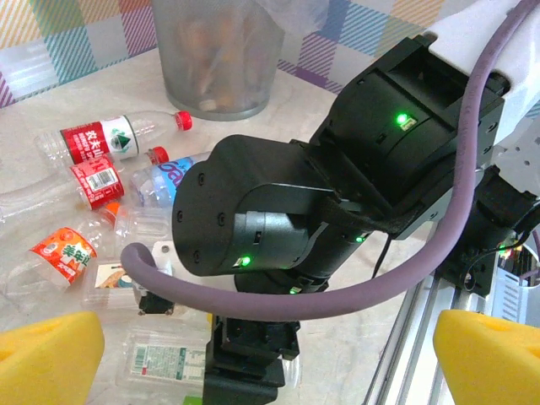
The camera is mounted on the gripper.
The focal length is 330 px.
the white label at pixel [119, 134] length: 6 cm
width (the white label at pixel [119, 134]): 4 cm
the crushed red-label bottle at pixel [98, 177] width across: 5 cm
the white label at pixel [119, 134] camera range: 48 cm
